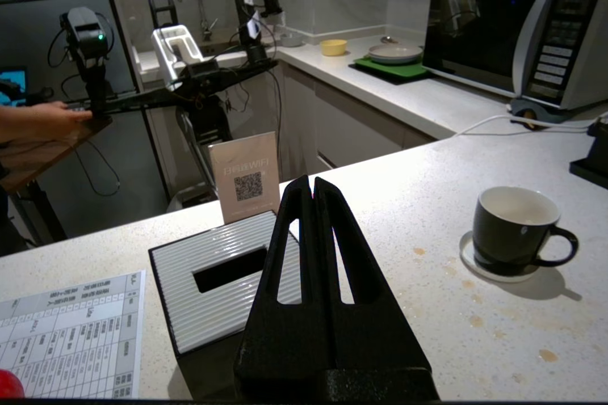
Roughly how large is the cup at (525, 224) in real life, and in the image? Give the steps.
True size ≈ 11.3 cm
Edges: (525, 189), (525, 274)
Size in pixels = 274 - 189 = 85 px
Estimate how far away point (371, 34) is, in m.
1.794
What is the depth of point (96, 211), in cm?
178.6
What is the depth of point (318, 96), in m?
1.530
